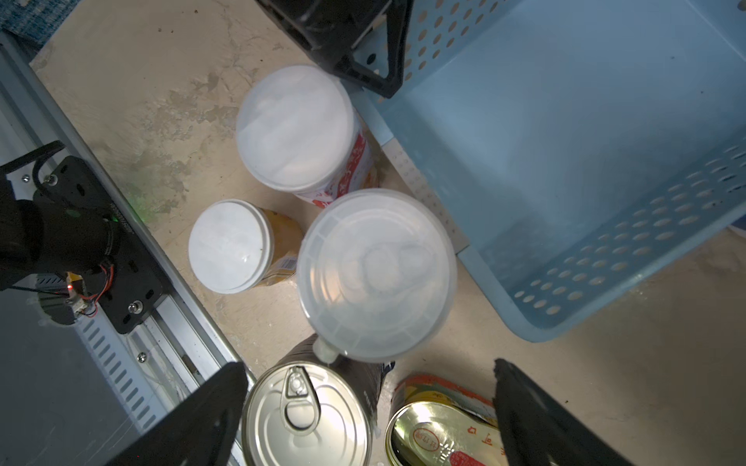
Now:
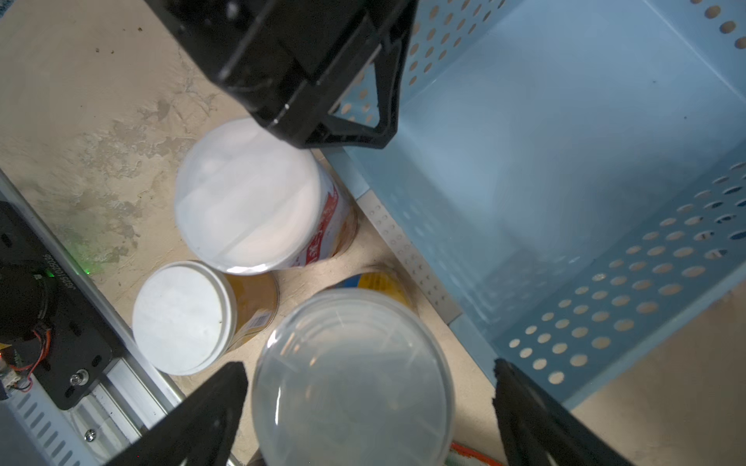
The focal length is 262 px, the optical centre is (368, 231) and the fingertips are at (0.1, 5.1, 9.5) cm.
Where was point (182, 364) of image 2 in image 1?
[228, 283]
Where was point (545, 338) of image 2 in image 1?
[547, 285]
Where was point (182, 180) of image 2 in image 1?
[242, 116]
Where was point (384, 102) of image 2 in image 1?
[392, 55]
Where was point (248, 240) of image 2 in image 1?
[293, 164]
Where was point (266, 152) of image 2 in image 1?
[310, 91]
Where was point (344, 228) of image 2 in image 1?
[369, 179]
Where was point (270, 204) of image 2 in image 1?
[312, 134]
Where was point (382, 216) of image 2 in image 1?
[404, 160]
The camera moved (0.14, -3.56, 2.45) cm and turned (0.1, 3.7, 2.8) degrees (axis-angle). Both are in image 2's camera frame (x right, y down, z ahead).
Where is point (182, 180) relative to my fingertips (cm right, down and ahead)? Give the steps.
Match in image 1: (242, 116)
Lens distortion: small, but non-square pixels can throw off triangulation
Depth ≈ 11.8 cm
Right of the camera = (x − centre x) × depth ÷ focal length = (182 − 368) × 11.8 ÷ 262 = -8.4 cm
Down from the camera = (y − centre y) × depth ÷ focal length = (180 − 231) × 11.8 ÷ 262 = -2.3 cm
From the fingertips = (right, down, depth) − fingertips = (-8.4, -2.3, 11.8) − (0.1, 5.1, 9.5) = (-8.5, -7.4, 2.3) cm
Would closing now pinch that exact spot? no
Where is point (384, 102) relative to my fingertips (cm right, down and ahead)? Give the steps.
Match in image 1: (392, 55)
Lens distortion: small, but non-square pixels can throw off triangulation
Depth ≈ 13.2 cm
Right of the camera ≈ 0.8 cm
Down from the camera ≈ -6.1 cm
From the fingertips = (right, down, depth) − fingertips = (0.8, -6.1, 13.2) − (0.1, 5.1, 9.5) = (0.7, -11.2, 3.7) cm
Would closing now pinch that exact spot? no
